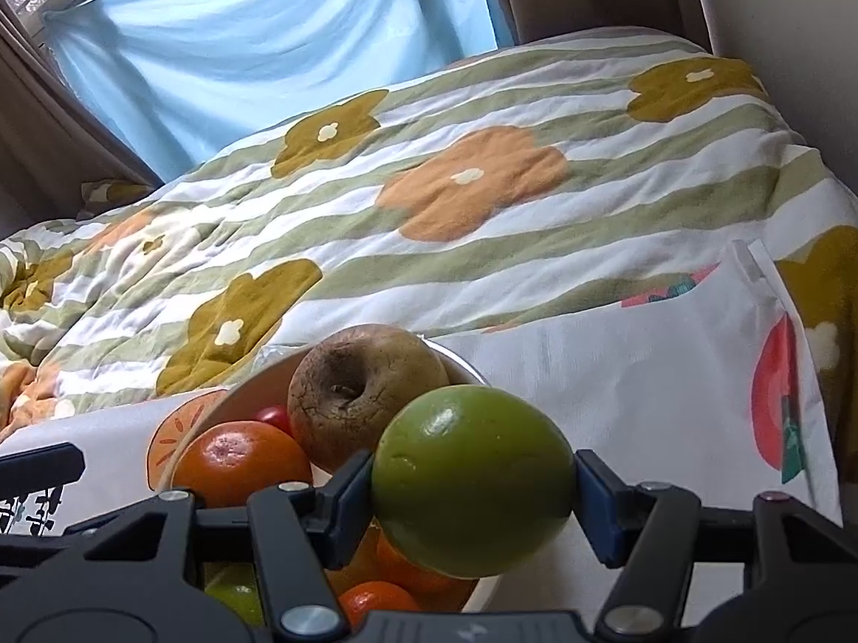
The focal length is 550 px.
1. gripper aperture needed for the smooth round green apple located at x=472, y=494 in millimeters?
48 millimetres.
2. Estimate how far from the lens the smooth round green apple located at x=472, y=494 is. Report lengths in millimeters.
118 millimetres.
